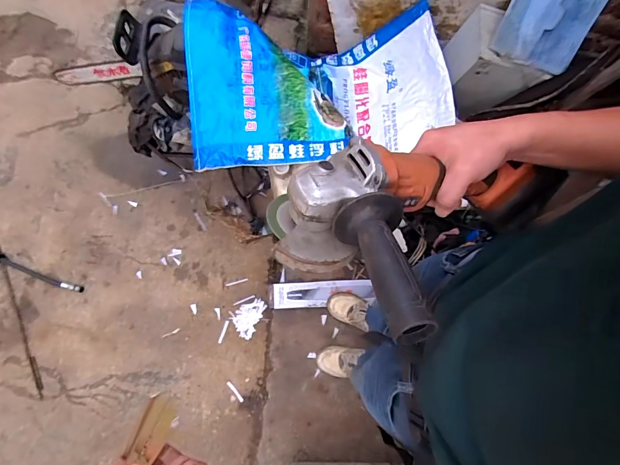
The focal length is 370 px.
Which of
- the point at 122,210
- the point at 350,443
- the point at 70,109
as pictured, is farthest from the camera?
the point at 70,109

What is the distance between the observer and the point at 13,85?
1.902 m

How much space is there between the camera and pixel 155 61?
3.965 feet

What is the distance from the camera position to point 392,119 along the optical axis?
1.239 metres

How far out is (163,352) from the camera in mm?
1478

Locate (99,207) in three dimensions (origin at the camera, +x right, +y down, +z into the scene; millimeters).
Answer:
(-936, -107, 1707)

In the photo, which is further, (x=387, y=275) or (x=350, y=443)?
(x=350, y=443)

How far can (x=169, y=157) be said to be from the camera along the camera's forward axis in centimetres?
159.8

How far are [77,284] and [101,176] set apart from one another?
0.505 metres

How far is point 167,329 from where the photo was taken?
4.929ft

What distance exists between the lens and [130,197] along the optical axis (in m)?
1.720

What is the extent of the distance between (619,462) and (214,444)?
1459mm

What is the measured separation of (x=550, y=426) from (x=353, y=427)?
118.9 cm

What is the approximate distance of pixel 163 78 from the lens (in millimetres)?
1241

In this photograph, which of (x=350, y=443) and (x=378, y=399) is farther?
(x=350, y=443)

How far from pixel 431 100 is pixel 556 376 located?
108.8 cm

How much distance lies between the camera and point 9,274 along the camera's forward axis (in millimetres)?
1595

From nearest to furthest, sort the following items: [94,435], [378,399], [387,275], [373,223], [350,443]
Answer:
[387,275], [373,223], [378,399], [350,443], [94,435]

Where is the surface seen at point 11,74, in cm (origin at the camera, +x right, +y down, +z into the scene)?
(-144.8, -76.0, 192.3)

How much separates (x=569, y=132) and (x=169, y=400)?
1489mm

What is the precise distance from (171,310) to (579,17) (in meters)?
1.705

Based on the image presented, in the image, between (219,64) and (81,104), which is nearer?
(219,64)

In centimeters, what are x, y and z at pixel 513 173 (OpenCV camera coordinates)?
(23.9, -6.9, 42.8)
